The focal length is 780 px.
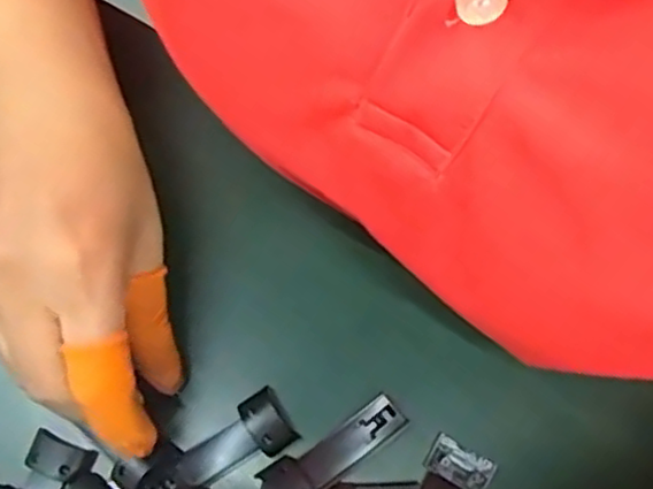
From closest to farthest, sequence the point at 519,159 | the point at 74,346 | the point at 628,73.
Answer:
the point at 628,73 → the point at 519,159 → the point at 74,346

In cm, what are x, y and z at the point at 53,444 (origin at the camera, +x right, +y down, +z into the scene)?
(-11.0, 8.0, 30.9)

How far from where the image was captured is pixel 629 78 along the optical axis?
0.576 ft

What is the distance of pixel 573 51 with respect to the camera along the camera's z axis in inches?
7.09

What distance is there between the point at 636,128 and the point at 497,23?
4.0 centimetres

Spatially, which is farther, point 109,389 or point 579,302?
point 109,389

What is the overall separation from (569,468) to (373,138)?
177mm

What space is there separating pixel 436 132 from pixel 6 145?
0.523ft

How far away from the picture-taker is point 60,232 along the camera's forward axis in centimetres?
25.3

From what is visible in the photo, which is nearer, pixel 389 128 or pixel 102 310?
pixel 389 128

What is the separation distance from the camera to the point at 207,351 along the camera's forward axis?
359mm

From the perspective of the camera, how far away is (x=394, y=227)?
0.230m

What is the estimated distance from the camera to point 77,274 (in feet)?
0.829

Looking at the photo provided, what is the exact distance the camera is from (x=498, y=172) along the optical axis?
0.657ft

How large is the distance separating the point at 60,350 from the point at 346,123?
12.3cm

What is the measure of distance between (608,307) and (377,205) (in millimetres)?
70

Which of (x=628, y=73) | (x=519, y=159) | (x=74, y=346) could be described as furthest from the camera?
(x=74, y=346)

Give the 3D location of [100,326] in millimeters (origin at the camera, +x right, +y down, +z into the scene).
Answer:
(-75, 27, 256)

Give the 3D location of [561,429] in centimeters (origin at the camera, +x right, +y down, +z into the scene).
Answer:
(9.9, 7.8, 32.3)

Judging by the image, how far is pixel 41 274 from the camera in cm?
25.2

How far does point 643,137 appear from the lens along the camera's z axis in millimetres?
178

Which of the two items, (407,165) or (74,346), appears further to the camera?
(74,346)

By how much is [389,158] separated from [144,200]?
11.3 cm
